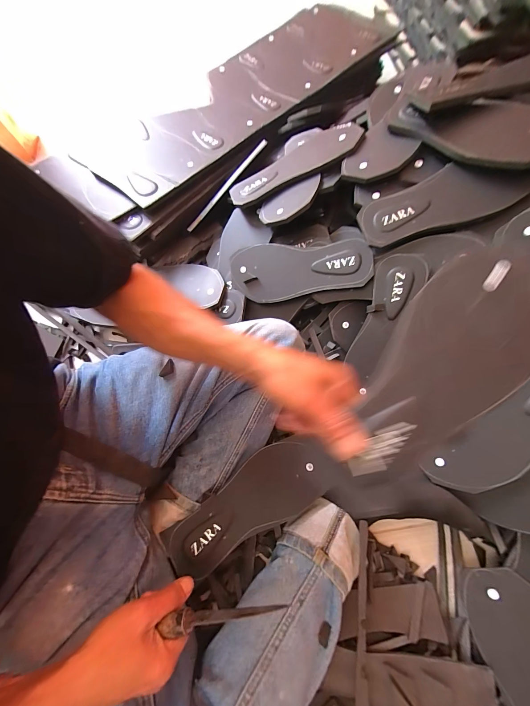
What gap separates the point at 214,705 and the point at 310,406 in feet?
1.080

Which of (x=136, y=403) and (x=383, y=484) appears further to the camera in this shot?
(x=136, y=403)

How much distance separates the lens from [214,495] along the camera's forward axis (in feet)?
1.299

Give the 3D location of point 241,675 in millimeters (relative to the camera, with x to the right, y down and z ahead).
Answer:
(-25, 344, 286)

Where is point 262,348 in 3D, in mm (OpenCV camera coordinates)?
(-2, -4, 253)

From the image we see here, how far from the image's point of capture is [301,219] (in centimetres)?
50.8

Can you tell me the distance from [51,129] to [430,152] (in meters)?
1.310

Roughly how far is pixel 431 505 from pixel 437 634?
15.7 cm

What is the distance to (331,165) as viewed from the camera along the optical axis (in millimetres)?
460

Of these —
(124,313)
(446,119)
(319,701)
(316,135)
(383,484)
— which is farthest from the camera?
(316,135)

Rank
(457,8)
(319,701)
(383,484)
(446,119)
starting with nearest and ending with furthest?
1. (383,484)
2. (319,701)
3. (446,119)
4. (457,8)

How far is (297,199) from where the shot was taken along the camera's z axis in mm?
464

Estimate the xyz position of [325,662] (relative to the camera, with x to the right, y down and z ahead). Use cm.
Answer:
(7.2, 36.7, 31.8)

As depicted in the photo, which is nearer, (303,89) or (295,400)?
(295,400)

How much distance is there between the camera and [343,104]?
0.576 m

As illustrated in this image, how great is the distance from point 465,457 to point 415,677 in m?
0.275

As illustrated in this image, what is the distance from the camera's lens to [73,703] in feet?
0.702

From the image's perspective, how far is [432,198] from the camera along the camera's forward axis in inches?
15.54

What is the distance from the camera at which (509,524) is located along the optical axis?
1.174 ft

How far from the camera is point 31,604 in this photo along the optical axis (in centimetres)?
28.8

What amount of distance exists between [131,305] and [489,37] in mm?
915

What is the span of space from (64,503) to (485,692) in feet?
1.783

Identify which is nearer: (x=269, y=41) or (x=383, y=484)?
(x=383, y=484)
